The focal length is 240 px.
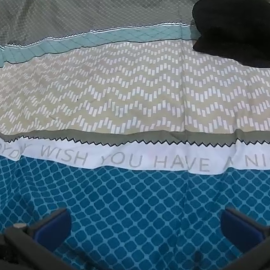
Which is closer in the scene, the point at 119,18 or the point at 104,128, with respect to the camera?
the point at 104,128

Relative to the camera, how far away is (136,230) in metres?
0.206

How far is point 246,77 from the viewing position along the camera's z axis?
1.112 feet

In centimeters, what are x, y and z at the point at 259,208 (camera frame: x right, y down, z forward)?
(11.7, 6.8, 19.5)

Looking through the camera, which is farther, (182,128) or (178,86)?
(178,86)

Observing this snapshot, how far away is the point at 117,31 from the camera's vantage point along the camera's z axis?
1.701 ft

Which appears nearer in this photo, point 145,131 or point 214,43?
point 145,131

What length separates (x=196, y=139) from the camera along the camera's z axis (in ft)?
0.905

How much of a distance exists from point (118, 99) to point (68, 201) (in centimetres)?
16.9

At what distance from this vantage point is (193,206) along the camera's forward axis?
0.215 metres

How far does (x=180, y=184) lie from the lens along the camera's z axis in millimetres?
236

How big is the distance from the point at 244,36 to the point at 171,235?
346mm

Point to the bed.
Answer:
(111,102)

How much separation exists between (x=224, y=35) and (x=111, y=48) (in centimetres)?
22.4

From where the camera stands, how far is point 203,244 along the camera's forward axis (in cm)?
18.6

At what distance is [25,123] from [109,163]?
0.576 ft

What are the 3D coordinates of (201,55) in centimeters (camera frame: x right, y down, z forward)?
(11.8, -14.4, 40.0)

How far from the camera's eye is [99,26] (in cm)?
55.5
